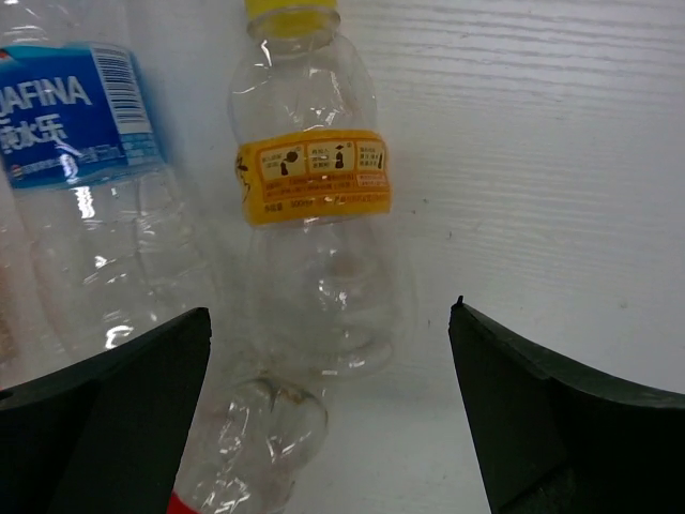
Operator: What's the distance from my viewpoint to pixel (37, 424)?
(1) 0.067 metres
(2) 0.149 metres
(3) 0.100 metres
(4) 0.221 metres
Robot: 1
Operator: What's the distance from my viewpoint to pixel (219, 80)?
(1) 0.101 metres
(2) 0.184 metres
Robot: 2
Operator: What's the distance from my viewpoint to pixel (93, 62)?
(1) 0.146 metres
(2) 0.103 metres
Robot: 1
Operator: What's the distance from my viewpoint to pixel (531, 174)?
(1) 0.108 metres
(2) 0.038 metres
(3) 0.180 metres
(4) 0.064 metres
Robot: 3
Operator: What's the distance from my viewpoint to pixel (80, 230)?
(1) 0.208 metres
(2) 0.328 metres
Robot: 1
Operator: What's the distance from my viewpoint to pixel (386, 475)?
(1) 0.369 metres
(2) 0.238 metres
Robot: 2
